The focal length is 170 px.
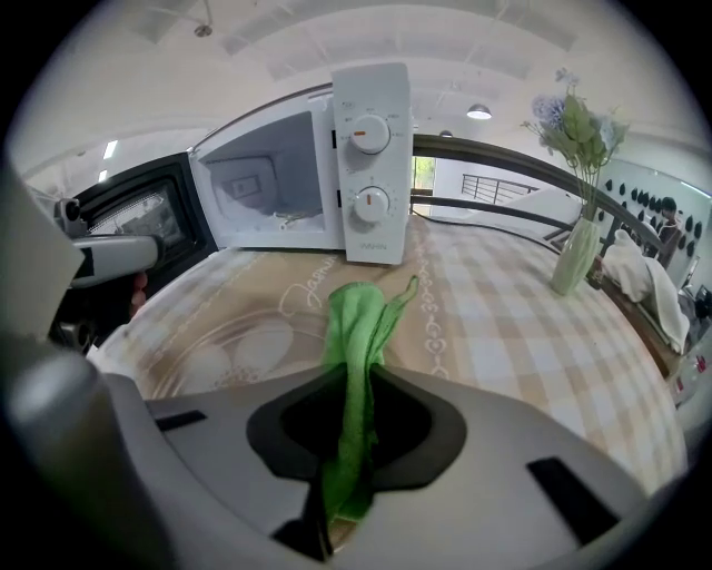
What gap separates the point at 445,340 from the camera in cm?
14.7

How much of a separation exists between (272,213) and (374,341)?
0.500m

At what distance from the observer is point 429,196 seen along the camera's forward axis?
0.582m

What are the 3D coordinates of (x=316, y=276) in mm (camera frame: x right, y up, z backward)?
(-65, 10, -248)

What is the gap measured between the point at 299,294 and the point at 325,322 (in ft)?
0.210

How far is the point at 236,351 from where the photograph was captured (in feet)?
0.472

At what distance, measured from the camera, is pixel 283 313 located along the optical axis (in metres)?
0.188

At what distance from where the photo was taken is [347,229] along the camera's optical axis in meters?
0.219

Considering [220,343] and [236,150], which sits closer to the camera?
[220,343]

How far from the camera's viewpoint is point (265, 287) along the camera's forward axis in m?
0.232

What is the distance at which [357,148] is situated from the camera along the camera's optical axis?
155 millimetres

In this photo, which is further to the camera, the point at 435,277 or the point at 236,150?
the point at 236,150

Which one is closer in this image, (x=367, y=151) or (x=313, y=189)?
(x=367, y=151)

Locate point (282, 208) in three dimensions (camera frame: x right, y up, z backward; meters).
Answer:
(-0.238, 0.230, -0.466)

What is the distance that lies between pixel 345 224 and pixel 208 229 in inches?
13.29

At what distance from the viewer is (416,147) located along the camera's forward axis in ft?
1.518

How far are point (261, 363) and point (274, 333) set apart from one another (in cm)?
3.6

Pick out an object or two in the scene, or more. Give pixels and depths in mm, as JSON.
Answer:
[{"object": "plate", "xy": [229, 346], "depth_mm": 148}, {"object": "cloth", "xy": [358, 322], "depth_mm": 112}]
